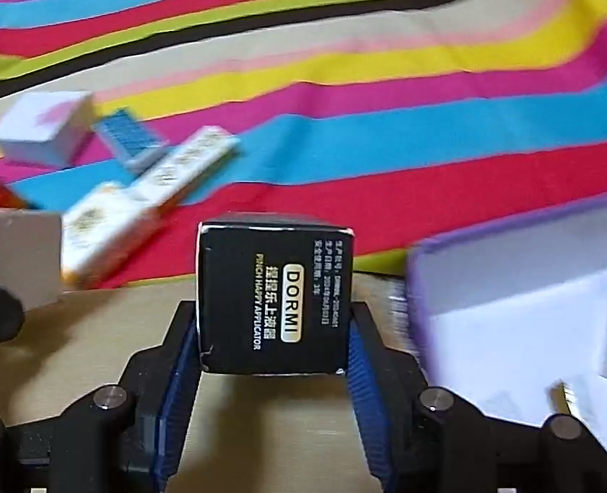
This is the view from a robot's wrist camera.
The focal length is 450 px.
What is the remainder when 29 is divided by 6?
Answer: The remainder is 5.
What's the difference between how far pixel (9,73) is and how far pixel (252,135) is from the camera (millimetres)? Digits only.
Answer: 126
Need the closer of the black carton @ (275,305) and pixel (118,395) to the camera.
Answer: pixel (118,395)
What's the difference between how far pixel (302,110) is and how far pixel (178,403) is from the camera (millimetres)? Digits only.
Answer: 250
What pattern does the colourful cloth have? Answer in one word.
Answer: Striped
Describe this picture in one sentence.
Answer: A gripper holds a small black box above a tan surface, with a colourful cloth, several small packages and a white container with a purple rim around it.
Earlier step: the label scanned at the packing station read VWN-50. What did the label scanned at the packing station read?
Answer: VWN-50
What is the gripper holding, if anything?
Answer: It is holding a small black box with gold and white printing.
